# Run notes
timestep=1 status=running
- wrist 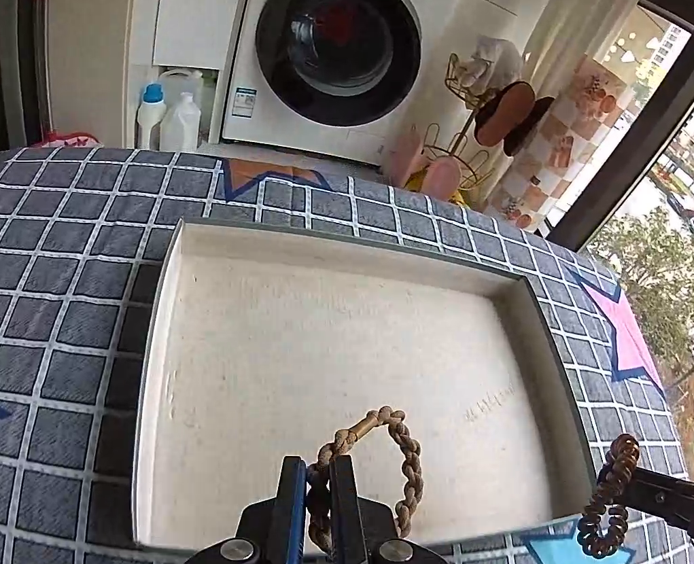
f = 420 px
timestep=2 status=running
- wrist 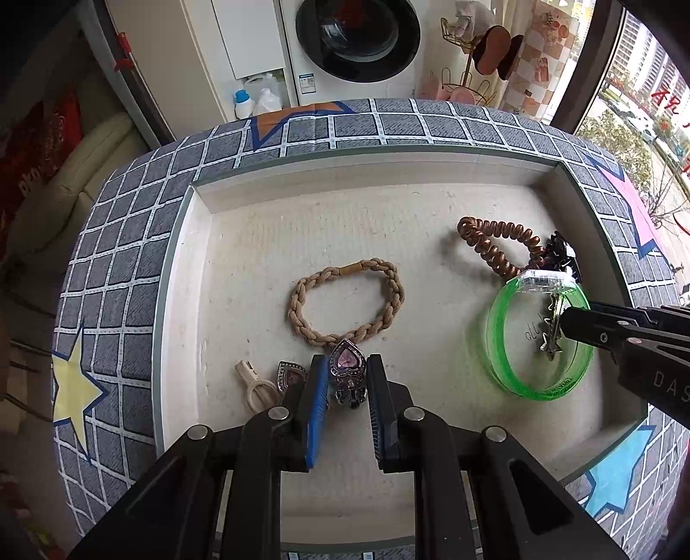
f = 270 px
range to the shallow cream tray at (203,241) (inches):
6.4
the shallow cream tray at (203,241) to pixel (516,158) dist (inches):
9.3
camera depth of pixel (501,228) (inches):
5.6
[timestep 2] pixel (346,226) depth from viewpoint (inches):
6.4
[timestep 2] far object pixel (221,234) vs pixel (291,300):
pixel (221,234)
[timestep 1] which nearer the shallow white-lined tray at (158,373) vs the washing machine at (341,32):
shallow white-lined tray
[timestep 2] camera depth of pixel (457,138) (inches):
7.9
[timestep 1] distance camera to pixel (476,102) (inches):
46.4
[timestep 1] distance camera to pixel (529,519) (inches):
9.1
